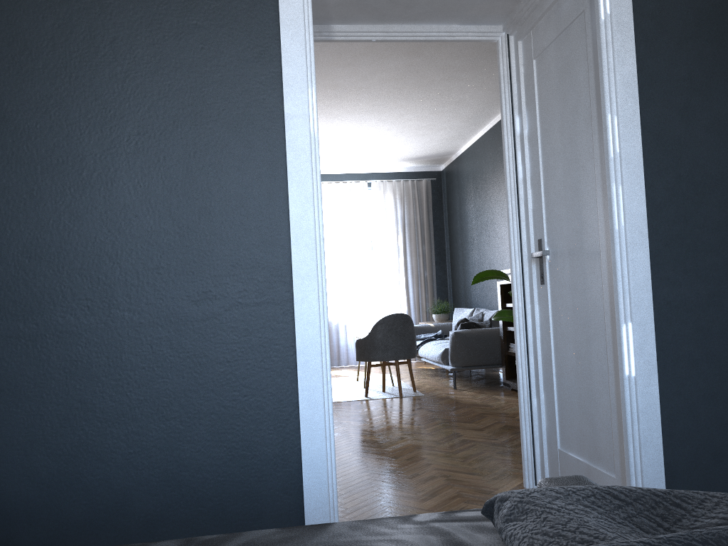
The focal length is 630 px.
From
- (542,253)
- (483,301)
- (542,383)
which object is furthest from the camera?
(483,301)

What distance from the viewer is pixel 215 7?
77.3 inches

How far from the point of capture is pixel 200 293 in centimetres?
193

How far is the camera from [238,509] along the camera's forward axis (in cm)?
191

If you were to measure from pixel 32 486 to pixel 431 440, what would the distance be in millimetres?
2734

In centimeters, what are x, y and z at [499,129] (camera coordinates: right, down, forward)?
(157, -178, 729)

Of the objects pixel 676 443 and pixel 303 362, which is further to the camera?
pixel 676 443

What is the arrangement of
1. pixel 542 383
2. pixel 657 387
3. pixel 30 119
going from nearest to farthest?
pixel 30 119
pixel 657 387
pixel 542 383

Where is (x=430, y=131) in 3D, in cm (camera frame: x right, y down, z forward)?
(82, -187, 777)

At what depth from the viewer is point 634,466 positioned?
81.6 inches

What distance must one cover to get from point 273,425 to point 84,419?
554mm

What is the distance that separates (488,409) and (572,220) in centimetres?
291

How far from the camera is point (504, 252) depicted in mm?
7332

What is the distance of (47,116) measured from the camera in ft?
6.20

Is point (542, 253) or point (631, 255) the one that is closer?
point (631, 255)

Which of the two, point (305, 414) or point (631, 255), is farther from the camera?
point (631, 255)

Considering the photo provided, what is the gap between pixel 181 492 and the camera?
189 centimetres

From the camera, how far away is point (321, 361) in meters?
1.93

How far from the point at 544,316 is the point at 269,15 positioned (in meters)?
1.74

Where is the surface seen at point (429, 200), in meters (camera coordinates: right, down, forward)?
(1.02, -1.28, 9.73)

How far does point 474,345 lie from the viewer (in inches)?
250

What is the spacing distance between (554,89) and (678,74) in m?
0.60

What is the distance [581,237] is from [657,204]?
42 centimetres
